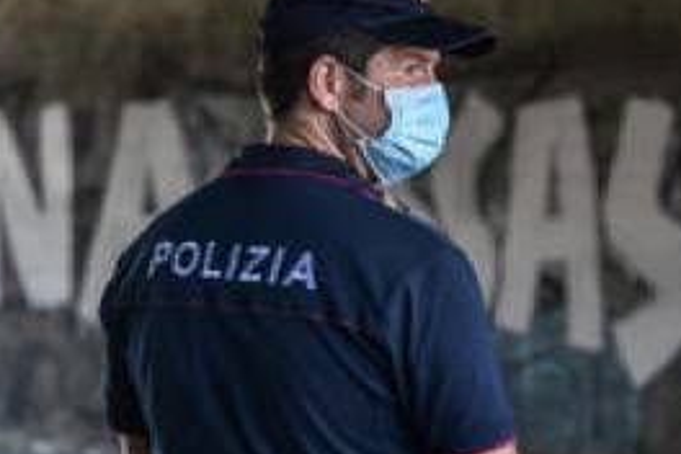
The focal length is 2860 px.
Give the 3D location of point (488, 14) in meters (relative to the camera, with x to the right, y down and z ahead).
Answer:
(0.85, -1.22, 16.39)

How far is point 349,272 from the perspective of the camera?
367cm

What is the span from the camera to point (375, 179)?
399cm

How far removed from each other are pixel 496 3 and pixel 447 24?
12.6 m

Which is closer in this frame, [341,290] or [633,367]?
[341,290]

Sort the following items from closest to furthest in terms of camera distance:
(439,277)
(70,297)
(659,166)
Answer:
(439,277)
(659,166)
(70,297)

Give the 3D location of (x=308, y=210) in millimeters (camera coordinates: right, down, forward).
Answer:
(-42, -22, 3741)

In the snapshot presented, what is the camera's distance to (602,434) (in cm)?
1596

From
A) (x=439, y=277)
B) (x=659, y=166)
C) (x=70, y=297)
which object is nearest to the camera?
(x=439, y=277)

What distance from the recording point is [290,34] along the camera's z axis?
3.83 m

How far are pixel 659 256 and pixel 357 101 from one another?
11887 mm

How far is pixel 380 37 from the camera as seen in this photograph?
382cm

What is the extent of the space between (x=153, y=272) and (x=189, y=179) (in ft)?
46.4

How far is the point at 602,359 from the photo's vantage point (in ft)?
52.3

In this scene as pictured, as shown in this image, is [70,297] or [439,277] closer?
[439,277]

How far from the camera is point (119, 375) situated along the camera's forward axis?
13.3ft

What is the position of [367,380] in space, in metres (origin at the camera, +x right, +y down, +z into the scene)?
(0.03, 0.20, 3.68)

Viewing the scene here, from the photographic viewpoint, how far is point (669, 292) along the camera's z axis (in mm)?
15567

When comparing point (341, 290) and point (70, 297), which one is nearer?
point (341, 290)

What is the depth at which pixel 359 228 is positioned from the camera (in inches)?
146

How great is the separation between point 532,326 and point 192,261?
1254 centimetres

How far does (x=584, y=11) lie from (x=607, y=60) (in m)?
0.32

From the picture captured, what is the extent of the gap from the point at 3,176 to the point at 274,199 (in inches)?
613
